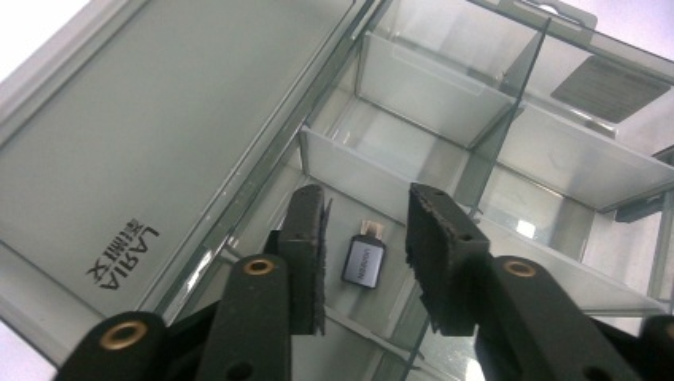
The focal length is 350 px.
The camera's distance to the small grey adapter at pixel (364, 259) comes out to 13.9cm.
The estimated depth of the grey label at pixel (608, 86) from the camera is 15.3cm.
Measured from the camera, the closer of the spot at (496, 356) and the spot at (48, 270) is the spot at (496, 356).
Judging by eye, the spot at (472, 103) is 13.7cm from the camera.
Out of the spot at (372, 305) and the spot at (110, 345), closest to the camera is the spot at (110, 345).
